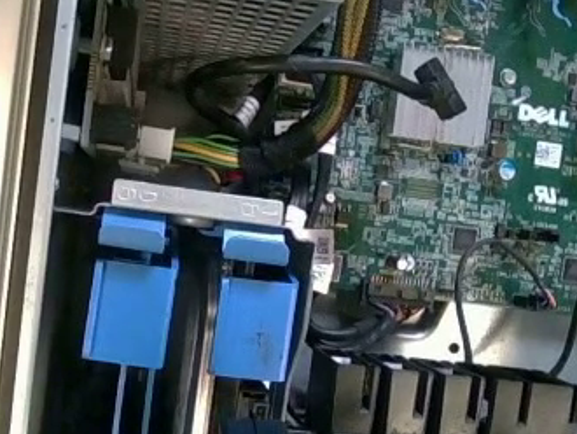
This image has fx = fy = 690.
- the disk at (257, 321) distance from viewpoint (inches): 7.0
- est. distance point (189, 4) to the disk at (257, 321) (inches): 3.4
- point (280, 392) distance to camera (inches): 7.6
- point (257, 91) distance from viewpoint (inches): 12.6
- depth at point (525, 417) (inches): 10.5
